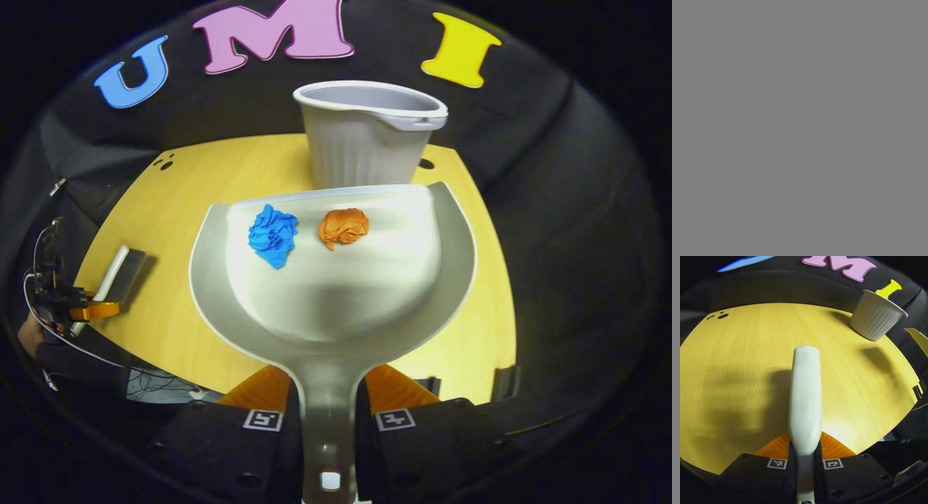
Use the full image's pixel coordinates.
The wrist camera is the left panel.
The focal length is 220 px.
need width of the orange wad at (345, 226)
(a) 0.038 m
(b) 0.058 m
(a)
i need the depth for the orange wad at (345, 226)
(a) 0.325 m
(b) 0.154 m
(b)
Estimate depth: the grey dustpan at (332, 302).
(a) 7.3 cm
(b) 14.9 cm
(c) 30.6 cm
(b)
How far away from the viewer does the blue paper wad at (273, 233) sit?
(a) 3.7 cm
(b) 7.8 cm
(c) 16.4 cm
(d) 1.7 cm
(c)
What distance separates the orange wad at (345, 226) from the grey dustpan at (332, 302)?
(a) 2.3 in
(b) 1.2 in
(a)
